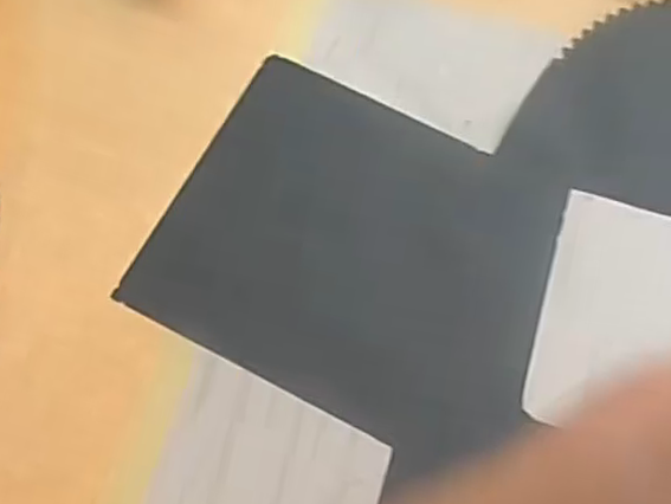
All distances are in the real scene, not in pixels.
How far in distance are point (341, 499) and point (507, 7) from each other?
0.258 metres

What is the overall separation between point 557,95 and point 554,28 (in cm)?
3.8

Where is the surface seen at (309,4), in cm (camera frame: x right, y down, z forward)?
(-1.5, -12.5, 40.6)

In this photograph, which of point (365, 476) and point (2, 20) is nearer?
point (365, 476)

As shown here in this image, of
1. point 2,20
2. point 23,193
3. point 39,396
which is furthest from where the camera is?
point 2,20

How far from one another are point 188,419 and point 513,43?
0.245m

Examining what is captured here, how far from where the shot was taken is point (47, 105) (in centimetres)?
37.4

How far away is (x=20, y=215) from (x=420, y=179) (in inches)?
7.42

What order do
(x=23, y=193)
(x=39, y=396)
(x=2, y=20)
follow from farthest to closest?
(x=2, y=20)
(x=23, y=193)
(x=39, y=396)

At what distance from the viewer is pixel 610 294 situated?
0.368 meters

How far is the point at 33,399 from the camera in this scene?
11.79 inches

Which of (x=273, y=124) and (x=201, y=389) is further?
(x=273, y=124)

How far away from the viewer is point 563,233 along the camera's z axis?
37.4 centimetres

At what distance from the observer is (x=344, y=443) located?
0.330 metres

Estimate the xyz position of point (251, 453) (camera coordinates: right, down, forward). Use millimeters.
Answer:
(-36, 85, 322)

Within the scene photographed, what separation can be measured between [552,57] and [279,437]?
23.0cm

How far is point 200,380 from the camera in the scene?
33.3 cm

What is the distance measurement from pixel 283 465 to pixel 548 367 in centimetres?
12.4

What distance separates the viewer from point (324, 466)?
1.068ft

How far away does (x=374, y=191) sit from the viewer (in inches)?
15.02

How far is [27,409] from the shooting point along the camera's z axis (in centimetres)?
29.5

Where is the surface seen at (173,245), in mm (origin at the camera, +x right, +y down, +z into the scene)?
(-76, -3, 356)

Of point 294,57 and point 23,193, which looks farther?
point 294,57
